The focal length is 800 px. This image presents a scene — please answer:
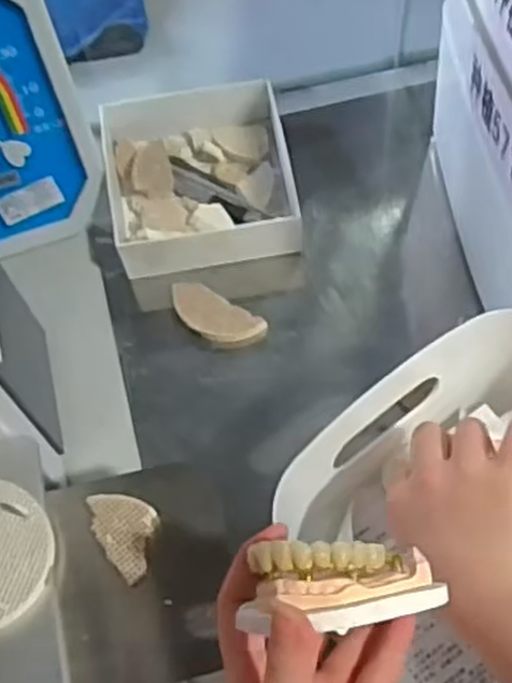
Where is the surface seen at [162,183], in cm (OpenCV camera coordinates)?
(-6.9, -11.7, 63.1)

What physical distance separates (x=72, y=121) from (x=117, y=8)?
0.193m

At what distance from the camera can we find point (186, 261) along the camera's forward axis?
0.599 meters

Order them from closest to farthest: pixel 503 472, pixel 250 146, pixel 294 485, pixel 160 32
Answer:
pixel 503 472 < pixel 294 485 < pixel 250 146 < pixel 160 32

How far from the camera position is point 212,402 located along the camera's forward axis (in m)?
0.558

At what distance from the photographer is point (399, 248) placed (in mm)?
601

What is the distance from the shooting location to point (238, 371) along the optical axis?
569mm

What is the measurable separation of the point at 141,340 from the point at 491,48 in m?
0.294

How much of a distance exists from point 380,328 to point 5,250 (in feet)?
0.904

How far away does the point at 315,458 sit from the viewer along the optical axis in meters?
0.420

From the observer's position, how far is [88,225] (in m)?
0.638

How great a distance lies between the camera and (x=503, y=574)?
1.125ft

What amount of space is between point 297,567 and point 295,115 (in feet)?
1.552

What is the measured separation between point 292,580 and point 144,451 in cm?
26.7

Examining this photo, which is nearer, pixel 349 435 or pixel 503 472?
pixel 503 472

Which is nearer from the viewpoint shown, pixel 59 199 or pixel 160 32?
pixel 59 199

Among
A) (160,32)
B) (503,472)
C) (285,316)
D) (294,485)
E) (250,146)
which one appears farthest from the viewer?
(160,32)

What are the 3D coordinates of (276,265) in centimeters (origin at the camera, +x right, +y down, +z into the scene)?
(1.6, -5.6, 60.8)

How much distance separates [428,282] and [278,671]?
14.74 inches

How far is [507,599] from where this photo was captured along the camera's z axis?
1.092 ft

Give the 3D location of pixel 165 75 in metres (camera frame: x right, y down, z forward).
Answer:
(-0.074, -0.219, 0.710)

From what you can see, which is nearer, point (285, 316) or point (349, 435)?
point (349, 435)

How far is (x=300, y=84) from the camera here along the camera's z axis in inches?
27.46
